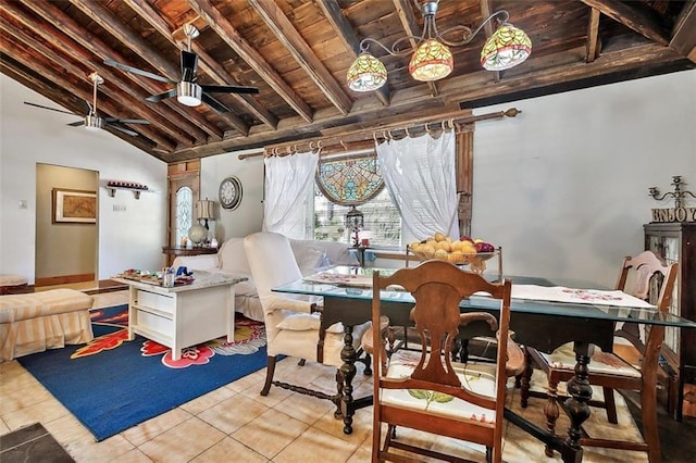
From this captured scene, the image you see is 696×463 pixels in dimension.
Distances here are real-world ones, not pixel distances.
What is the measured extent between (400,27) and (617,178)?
2364 millimetres

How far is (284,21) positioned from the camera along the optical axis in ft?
9.07

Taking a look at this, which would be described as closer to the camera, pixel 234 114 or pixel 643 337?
pixel 643 337

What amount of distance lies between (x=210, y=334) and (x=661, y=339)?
3200 mm

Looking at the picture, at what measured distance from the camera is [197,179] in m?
5.94

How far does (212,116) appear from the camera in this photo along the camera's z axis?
4.93 meters

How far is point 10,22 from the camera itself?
3.60m

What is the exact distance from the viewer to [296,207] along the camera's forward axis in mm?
4480

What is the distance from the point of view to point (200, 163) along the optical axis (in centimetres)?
586

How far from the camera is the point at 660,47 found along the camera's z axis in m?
2.42

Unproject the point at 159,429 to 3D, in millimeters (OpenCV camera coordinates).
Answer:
(-1075, 1130, 1741)

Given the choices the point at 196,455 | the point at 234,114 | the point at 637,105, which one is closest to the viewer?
the point at 196,455

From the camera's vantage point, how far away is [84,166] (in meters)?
5.30

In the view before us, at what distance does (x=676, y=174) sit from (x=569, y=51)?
138 centimetres

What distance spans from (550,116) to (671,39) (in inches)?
34.9

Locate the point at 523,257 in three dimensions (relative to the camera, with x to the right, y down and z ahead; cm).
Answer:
(179, 26, 312)

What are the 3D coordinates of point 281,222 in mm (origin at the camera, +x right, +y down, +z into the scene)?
(-1001, -138, 4578)

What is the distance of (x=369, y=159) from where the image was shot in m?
4.03

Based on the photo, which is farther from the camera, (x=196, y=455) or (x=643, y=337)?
(x=643, y=337)

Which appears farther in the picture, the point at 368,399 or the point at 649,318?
the point at 368,399

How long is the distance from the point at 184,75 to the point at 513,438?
3.54m

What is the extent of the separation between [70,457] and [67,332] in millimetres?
1897

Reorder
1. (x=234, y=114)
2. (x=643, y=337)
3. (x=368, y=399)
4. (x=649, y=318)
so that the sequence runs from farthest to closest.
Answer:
(x=234, y=114), (x=643, y=337), (x=368, y=399), (x=649, y=318)
